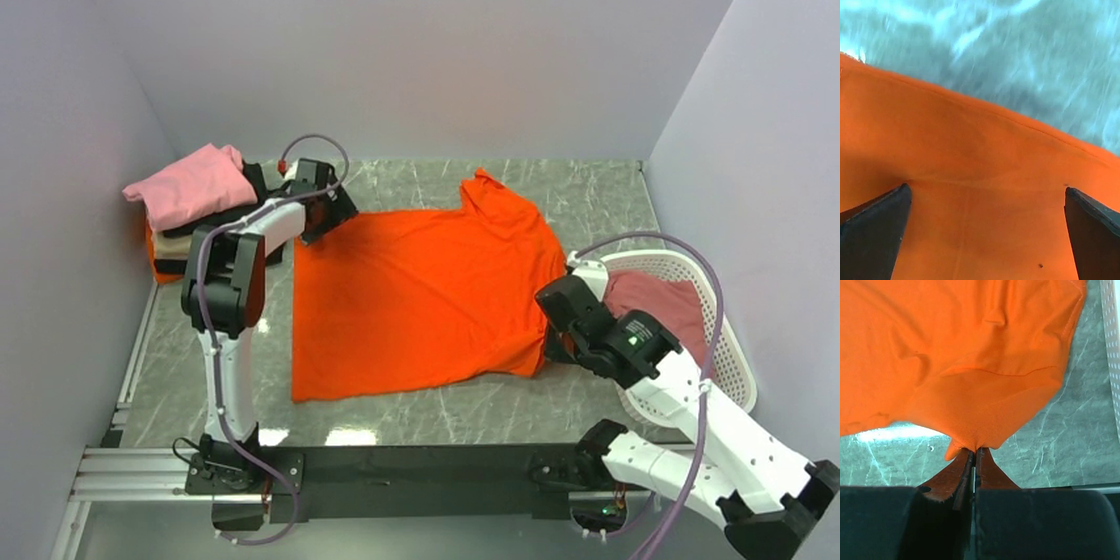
The depth of the orange t-shirt near (983, 222) is 171 mm.
Seen from the wrist camera, the orange t-shirt near (983, 222) is offset from the fingertips by 2 mm left.
